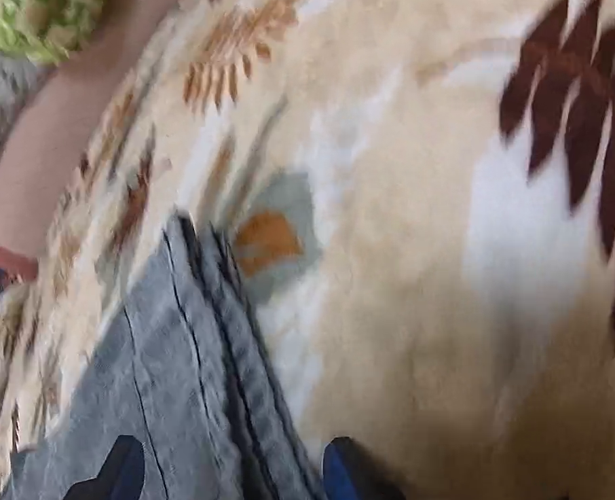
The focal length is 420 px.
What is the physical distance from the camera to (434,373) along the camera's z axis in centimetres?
10.3

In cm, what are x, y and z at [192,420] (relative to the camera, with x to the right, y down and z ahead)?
(-4.3, 6.5, 14.6)

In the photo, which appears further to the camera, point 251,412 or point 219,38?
point 219,38

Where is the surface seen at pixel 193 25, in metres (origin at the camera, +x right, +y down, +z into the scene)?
(-0.108, -0.251, 0.398)

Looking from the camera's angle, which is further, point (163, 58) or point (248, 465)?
point (163, 58)

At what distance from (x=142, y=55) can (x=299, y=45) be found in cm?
47.4

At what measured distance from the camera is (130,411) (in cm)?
18.3

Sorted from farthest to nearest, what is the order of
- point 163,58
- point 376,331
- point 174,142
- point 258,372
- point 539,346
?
point 163,58 → point 174,142 → point 258,372 → point 376,331 → point 539,346

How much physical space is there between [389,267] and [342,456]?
2.20 inches

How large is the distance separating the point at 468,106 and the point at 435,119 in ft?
0.042

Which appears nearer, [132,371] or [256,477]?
[256,477]

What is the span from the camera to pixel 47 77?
554 millimetres

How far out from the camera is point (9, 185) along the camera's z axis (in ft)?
2.122

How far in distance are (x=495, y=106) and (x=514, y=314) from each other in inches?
2.44

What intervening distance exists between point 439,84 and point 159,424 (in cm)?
17.6

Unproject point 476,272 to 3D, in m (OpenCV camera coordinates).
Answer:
(0.044, 0.004, 0.103)

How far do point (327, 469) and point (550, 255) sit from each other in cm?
8.2

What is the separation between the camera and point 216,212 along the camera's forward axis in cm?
21.9

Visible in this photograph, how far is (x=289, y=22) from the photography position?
0.242 m

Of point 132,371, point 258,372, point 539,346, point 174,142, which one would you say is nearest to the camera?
point 539,346

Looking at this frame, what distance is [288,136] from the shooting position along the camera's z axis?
0.192m

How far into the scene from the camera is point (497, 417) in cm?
8.8

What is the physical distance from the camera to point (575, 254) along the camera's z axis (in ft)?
0.282
